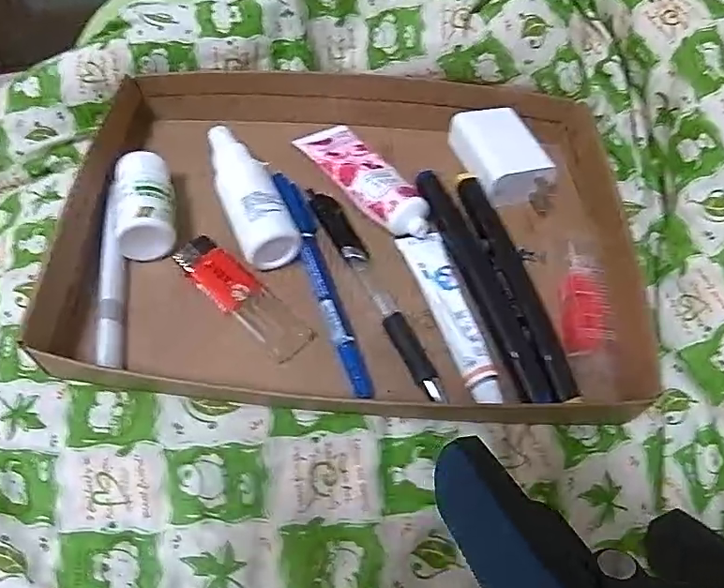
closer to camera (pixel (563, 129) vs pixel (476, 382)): pixel (476, 382)
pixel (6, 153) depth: 34 cm
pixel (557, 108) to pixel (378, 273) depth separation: 5 cm
